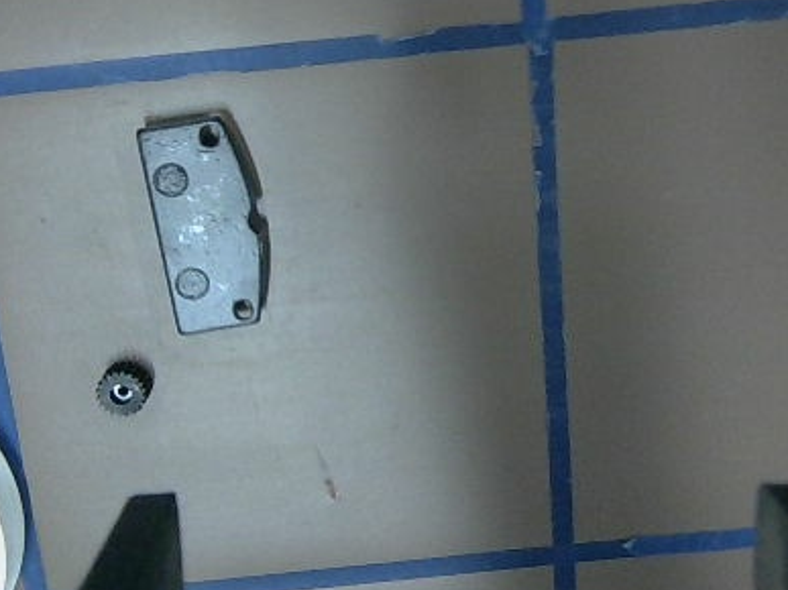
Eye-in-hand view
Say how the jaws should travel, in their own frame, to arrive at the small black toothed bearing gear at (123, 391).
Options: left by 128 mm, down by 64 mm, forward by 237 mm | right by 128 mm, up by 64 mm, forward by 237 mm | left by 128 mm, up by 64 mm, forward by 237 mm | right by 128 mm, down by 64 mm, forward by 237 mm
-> left by 128 mm, down by 64 mm, forward by 237 mm
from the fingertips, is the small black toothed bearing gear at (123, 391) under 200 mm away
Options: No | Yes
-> No
